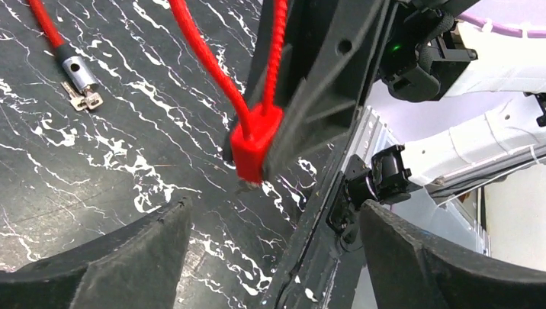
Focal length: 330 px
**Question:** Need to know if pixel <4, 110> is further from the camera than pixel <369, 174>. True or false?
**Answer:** False.

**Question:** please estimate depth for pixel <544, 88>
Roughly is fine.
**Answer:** 336 millimeters.

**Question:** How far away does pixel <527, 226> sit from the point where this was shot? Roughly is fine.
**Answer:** 2485 millimeters.

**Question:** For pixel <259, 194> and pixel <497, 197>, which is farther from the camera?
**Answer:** Pixel <497, 197>.

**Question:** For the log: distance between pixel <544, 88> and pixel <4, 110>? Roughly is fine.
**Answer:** 570 millimeters.

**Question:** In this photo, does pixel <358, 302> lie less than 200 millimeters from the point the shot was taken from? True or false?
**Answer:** False.

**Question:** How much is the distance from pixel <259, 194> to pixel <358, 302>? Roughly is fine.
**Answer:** 254 millimeters.

